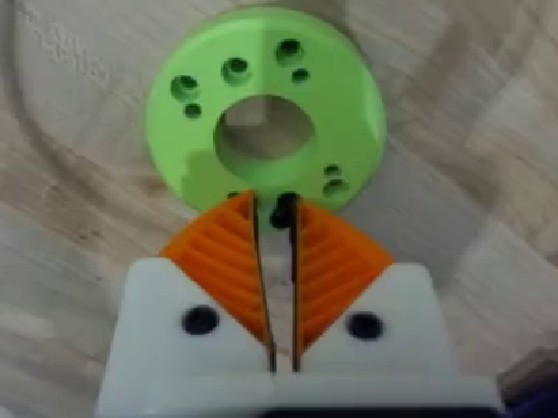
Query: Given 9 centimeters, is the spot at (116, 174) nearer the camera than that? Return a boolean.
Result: false
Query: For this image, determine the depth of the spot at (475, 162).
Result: 20.8 centimeters
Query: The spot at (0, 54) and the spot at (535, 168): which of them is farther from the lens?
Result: the spot at (535, 168)
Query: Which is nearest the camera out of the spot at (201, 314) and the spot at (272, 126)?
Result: the spot at (201, 314)
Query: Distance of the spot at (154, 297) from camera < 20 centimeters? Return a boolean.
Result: true
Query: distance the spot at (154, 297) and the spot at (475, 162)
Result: 14.0 centimeters
